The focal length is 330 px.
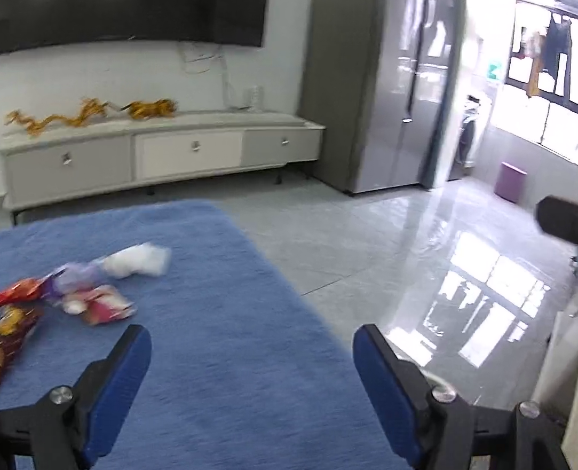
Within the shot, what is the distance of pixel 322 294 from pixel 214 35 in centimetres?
143.0

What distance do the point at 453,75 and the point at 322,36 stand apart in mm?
1096

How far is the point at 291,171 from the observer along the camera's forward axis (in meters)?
2.252

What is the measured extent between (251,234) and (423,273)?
0.811m

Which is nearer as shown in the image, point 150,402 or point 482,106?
point 150,402

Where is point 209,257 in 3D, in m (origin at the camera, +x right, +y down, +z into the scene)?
(-0.105, 0.029, 0.423)

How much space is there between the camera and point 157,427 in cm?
21.3

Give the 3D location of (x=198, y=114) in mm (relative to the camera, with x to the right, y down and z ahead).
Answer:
(-484, -666, 1670)

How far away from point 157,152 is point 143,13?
730 millimetres

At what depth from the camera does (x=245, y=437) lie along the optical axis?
8.80 inches

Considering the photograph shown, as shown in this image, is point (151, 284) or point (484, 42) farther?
point (484, 42)

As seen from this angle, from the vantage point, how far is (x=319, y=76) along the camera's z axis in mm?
1966

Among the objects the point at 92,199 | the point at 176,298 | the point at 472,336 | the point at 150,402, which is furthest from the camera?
the point at 92,199

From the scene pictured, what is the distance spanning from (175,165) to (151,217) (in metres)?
1.142

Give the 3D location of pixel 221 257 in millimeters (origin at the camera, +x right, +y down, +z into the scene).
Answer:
(-90, 30, 428)

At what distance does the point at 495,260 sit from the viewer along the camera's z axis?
1676mm

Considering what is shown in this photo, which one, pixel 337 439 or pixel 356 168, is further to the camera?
pixel 356 168

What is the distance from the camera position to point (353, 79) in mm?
1772

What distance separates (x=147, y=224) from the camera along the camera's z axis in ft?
1.518

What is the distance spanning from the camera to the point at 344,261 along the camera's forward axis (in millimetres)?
1380

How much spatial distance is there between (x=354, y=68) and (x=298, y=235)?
1074 mm

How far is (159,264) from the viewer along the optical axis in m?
0.364

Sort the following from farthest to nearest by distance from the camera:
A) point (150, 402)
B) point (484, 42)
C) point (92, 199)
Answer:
point (484, 42) > point (92, 199) > point (150, 402)
